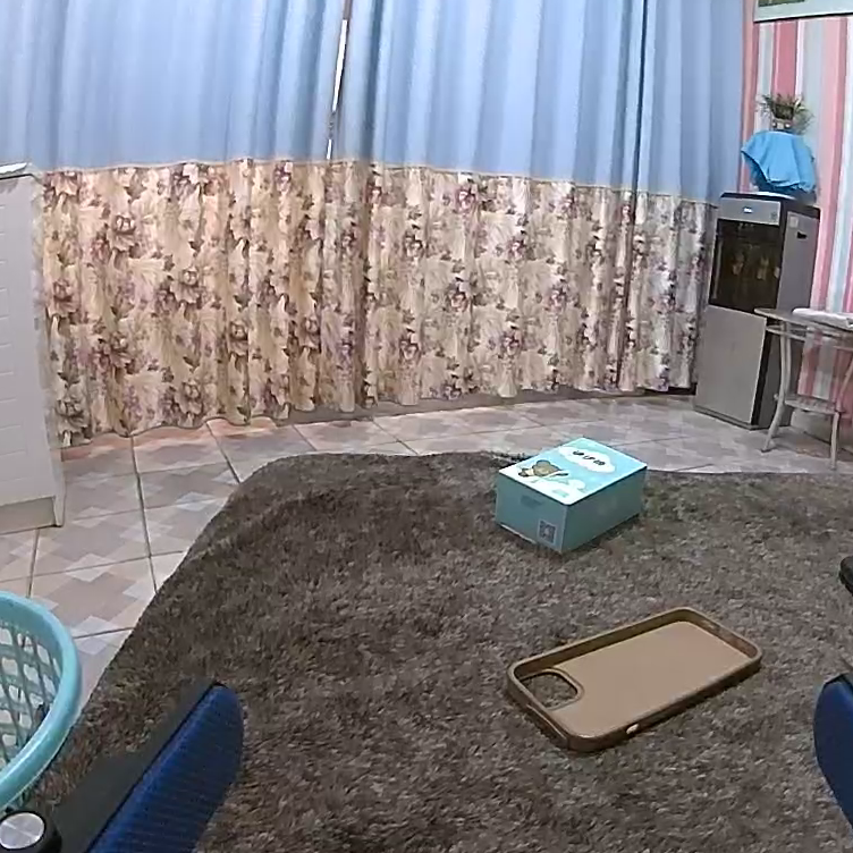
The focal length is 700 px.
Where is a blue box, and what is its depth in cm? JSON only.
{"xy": [571, 491], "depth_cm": 52.4}
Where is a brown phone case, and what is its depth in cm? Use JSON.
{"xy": [634, 676], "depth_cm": 39.0}
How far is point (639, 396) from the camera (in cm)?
324.3
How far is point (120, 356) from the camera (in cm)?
204.0
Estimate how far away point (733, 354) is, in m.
2.973
